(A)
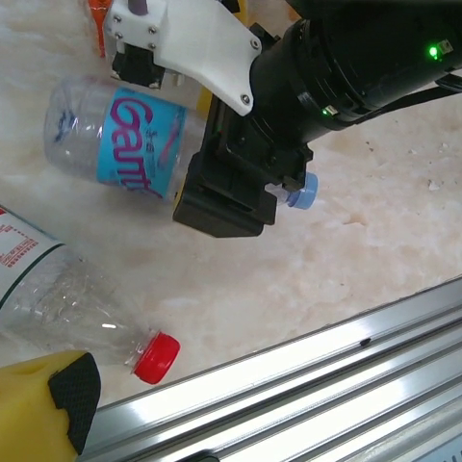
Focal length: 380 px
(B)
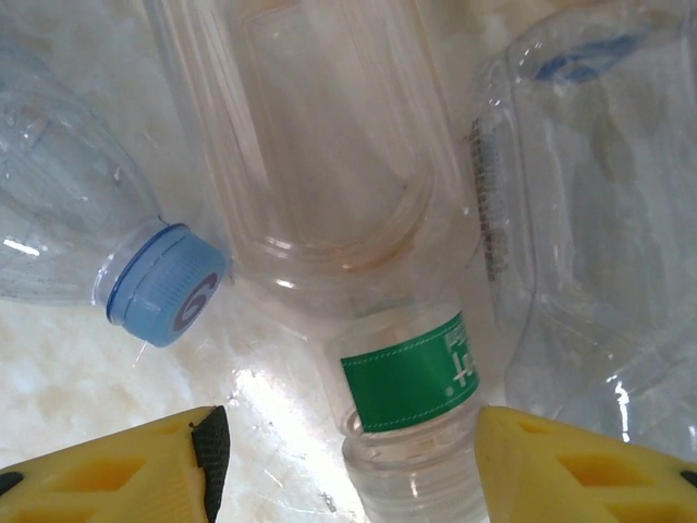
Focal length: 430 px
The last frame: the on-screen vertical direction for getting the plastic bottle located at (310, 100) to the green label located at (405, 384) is down
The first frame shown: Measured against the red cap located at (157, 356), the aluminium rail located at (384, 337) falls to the right in the image.
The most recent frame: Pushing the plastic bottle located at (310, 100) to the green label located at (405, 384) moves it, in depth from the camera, closer
